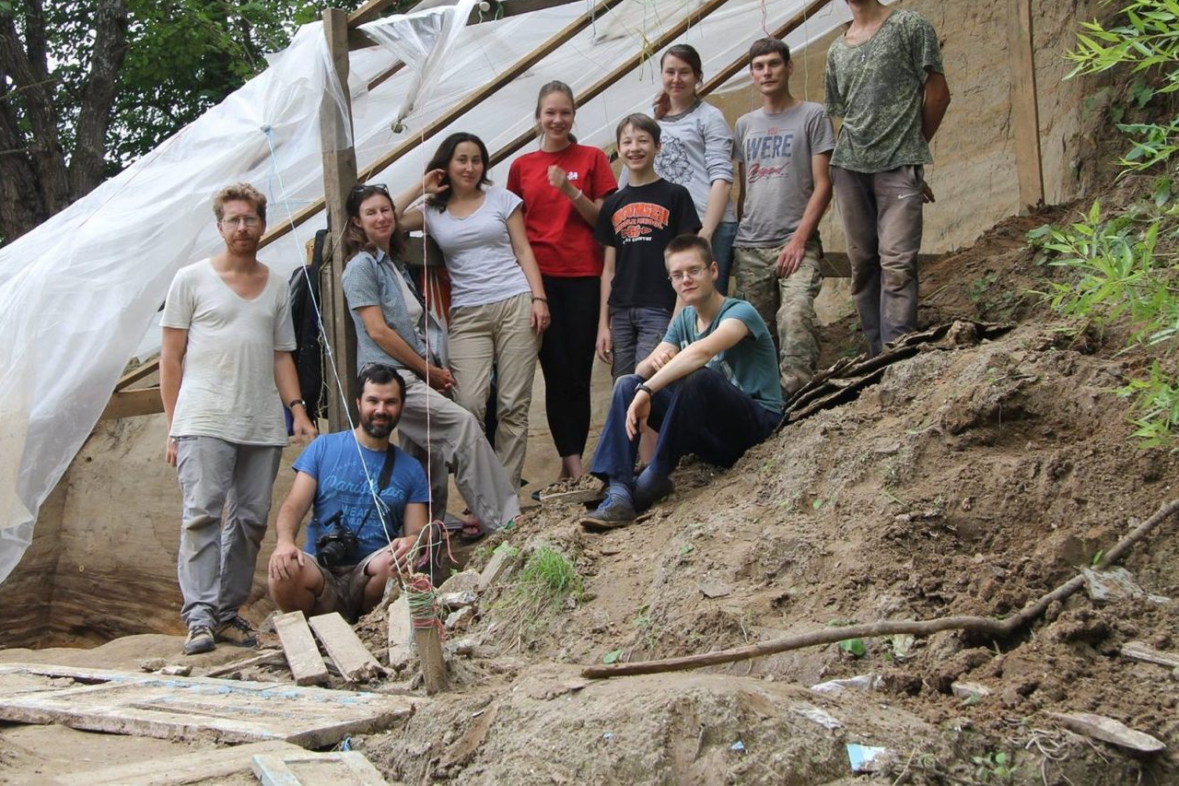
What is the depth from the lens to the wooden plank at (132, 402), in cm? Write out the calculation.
Edges: (101, 415), (163, 406)
Physical size parallel to the image plane ≈ 29.9 cm
Size in the image = sqrt((163 - 101)^2 + (415 - 406)^2) = 63 px
Focal length ≈ 1440 px
Depth = focal length * physical size / size in the image = 1440 * 29.9 / 63 = 683.4 cm
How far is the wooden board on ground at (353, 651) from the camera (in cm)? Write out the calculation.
Edges: (315, 616), (369, 682)
Physical size parallel to the image plane ≈ 28.5 cm
Size in the image = sqrt((369 - 315)^2 + (682 - 616)^2) = 85 px
Depth = focal length * physical size / size in the image = 1440 * 28.5 / 85 = 482.8 cm
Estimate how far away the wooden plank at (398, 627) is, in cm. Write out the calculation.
Edges: (398, 597), (400, 668)
Physical size parallel to the image plane ≈ 24.3 cm
Size in the image = sqrt((400 - 398)^2 + (668 - 597)^2) = 71 px
Depth = focal length * physical size / size in the image = 1440 * 24.3 / 71 = 492.8 cm
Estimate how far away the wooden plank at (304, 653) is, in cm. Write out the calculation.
Edges: (288, 613), (315, 685)
Physical size parallel to the image plane ≈ 26.0 cm
Size in the image = sqrt((315 - 288)^2 + (685 - 613)^2) = 77 px
Depth = focal length * physical size / size in the image = 1440 * 26.0 / 77 = 486.2 cm
